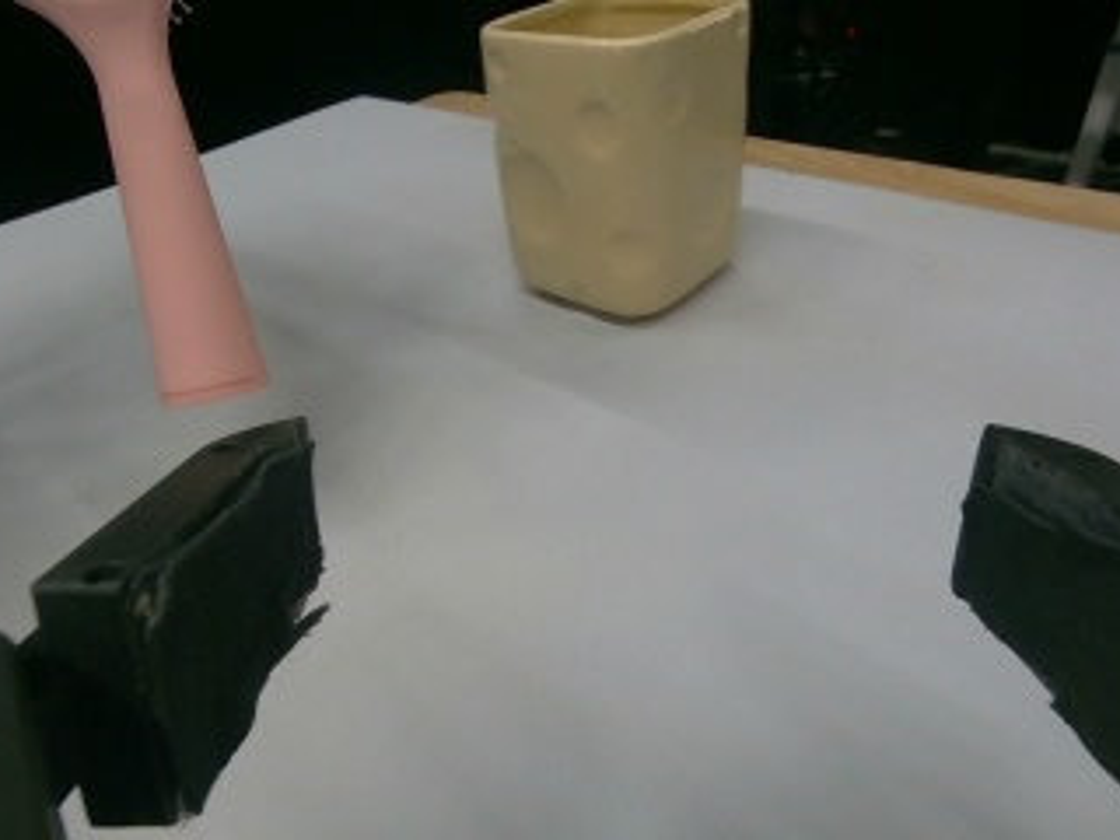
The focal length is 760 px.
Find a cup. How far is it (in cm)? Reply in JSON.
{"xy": [614, 71], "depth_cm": 25.3}
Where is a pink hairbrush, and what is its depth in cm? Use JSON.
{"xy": [208, 351], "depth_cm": 21.1}
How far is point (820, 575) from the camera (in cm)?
20.9
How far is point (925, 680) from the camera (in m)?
0.181
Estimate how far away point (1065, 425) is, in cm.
24.5
